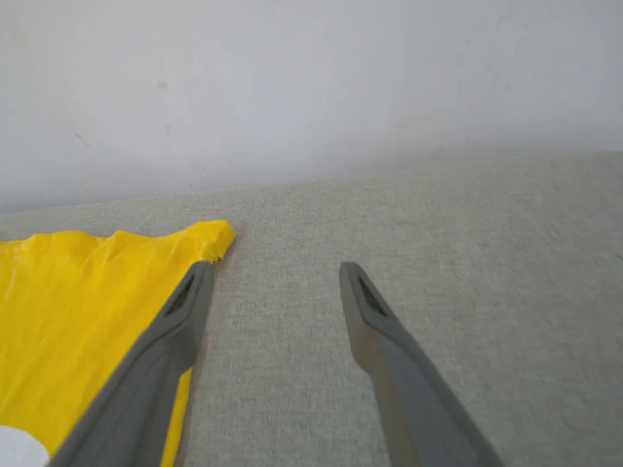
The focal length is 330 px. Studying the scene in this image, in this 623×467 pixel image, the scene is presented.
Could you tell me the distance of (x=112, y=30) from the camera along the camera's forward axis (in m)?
0.247

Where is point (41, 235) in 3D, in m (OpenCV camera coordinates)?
(-0.255, 0.002, 0.286)

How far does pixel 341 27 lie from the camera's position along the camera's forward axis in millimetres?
257

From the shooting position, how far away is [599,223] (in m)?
0.248

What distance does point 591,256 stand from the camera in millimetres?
228

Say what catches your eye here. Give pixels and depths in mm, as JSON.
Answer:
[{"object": "white wall", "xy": [252, 89], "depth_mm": 298}]

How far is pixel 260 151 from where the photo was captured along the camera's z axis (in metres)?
0.360

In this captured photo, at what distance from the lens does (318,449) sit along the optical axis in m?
0.165

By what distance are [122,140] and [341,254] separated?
0.903ft

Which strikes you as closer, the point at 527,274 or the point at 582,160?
the point at 527,274

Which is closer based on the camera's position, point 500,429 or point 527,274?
point 500,429

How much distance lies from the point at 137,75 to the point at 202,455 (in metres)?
0.300

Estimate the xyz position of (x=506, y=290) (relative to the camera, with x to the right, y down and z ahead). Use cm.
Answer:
(11.9, 3.5, 21.5)

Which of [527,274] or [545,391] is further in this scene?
[527,274]

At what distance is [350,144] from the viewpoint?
14.02 inches

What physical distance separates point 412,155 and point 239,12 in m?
0.224

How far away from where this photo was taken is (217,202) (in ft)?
0.955

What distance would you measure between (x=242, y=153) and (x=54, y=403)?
0.275 m
